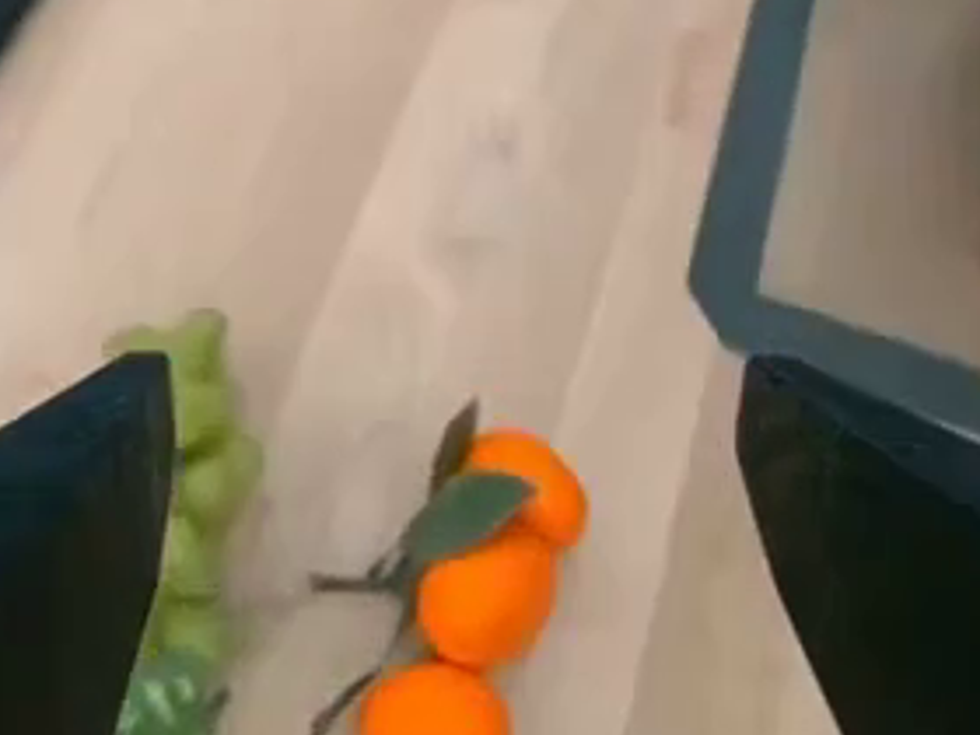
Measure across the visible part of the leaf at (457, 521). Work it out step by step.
Actual span: about 3.9 cm
Opposite edges: (413, 566), (505, 474)
Apparent span = sqrt((505 - 413)^2 + (566 - 474)^2) = 130 px
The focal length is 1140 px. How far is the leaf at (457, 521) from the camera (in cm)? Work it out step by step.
Depth = focal length * actual span / apparent span = 1140 * 3.9 / 130 = 34.2 cm
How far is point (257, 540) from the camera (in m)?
0.38
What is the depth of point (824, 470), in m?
0.09
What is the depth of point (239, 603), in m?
0.37
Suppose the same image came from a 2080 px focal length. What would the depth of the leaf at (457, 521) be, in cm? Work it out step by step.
Depth = focal length * actual span / apparent span = 2080 * 3.9 / 130 = 62.4 cm
